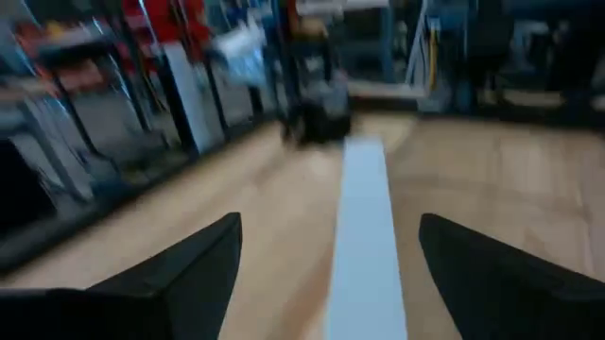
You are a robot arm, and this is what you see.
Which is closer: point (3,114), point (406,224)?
point (406,224)
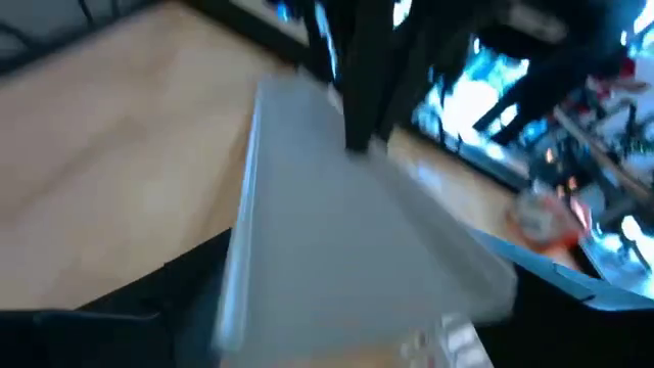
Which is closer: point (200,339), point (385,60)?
point (200,339)
